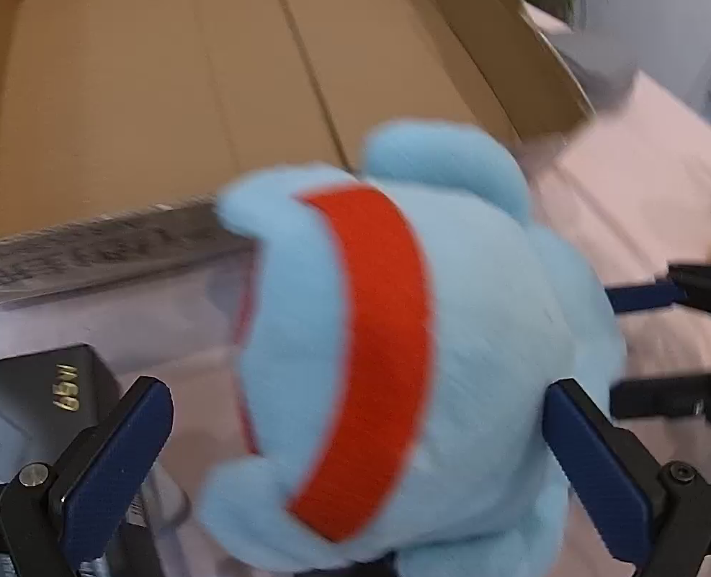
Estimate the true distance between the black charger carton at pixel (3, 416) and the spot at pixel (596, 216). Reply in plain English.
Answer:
The real-world distance between the black charger carton at pixel (3, 416) and the spot at pixel (596, 216) is approximately 0.347 m.
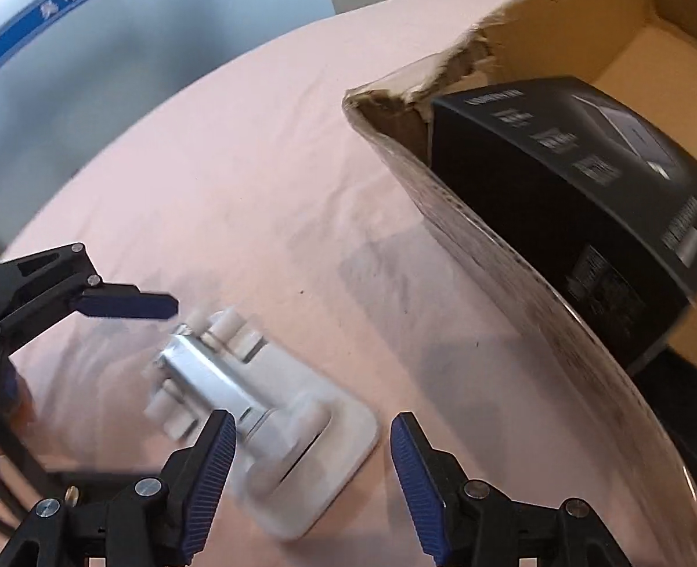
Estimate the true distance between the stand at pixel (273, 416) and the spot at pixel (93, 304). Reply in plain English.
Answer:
The real-world distance between the stand at pixel (273, 416) and the spot at pixel (93, 304) is approximately 0.099 m.
